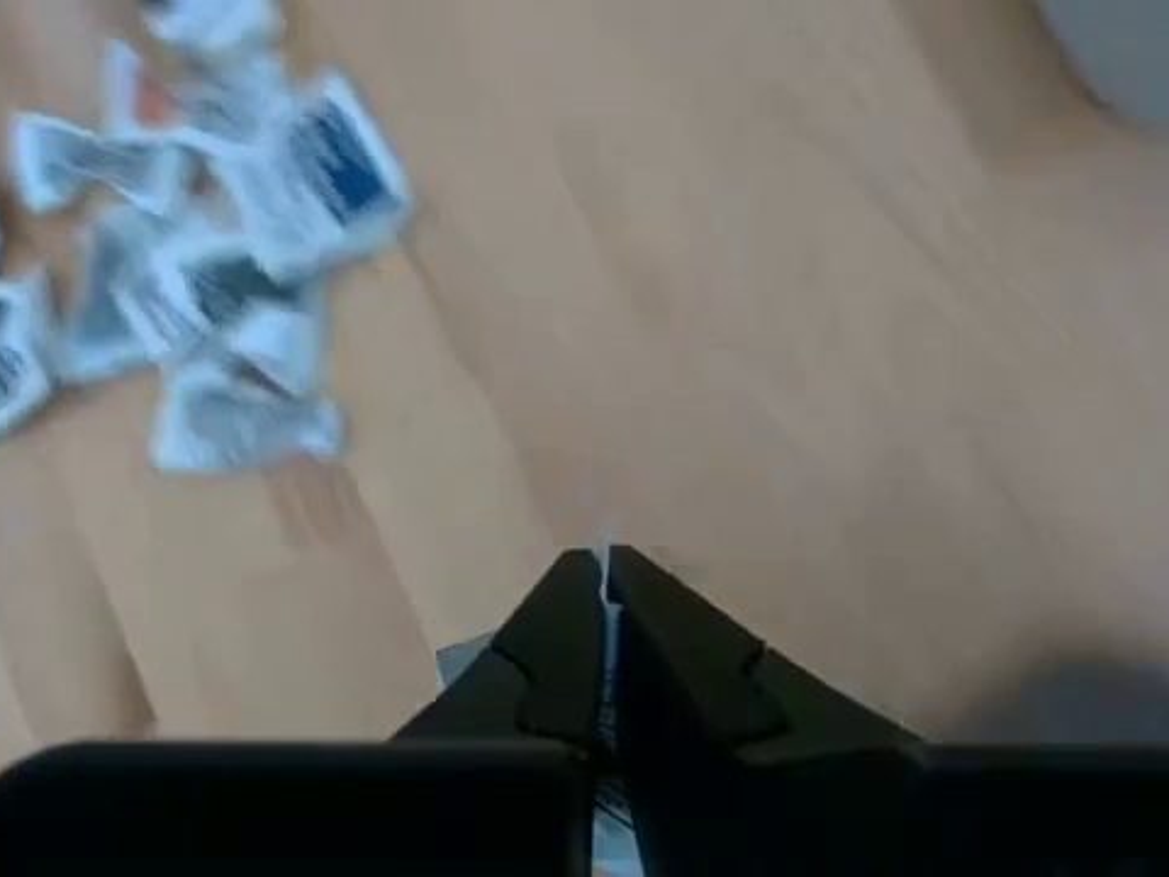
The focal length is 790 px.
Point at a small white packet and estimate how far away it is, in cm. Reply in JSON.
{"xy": [3, 332], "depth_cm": 25.4}
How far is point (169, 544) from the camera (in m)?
0.25
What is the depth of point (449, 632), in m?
0.22
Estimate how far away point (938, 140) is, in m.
0.19
